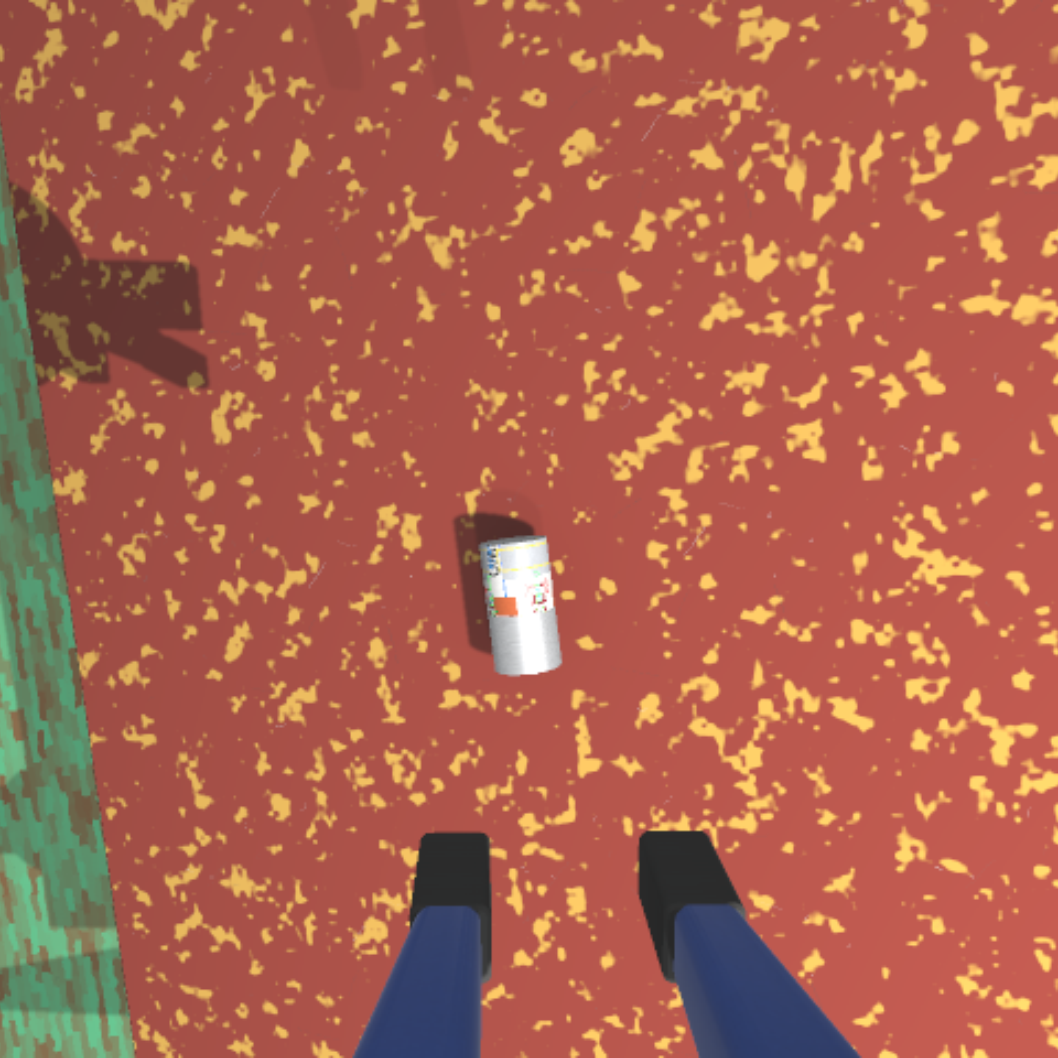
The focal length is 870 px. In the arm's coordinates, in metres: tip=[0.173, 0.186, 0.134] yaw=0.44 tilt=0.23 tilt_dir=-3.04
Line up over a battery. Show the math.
Battery: at (521, 605)
Spot straight below the gripper: (636, 601)
Gap right in the image ≈ -0.041 m
Gap up in the image ≈ 0.003 m
Image right, in the arm's axes = (cos(yaw), sin(yaw)) = (cos(0.44), sin(0.44)) = (0.905, 0.426)
Image up, in the arm's axes = (-sin(yaw), cos(yaw)) = (-0.426, 0.905)
Move = gap right × image right + gap up × image up = -0.041 × (0.905, 0.426) + 0.003 × (-0.426, 0.905) = (-0.038, -0.015) m
Goal = tip + move = (0.173, 0.186) + (-0.038, -0.015) = (0.135, 0.171) m
Length of the move = √((-0.038)² + (-0.015)²) = 0.041 m
Lined up before moving (within 0.02 m)? 0.041 ≥ 0.02, so no
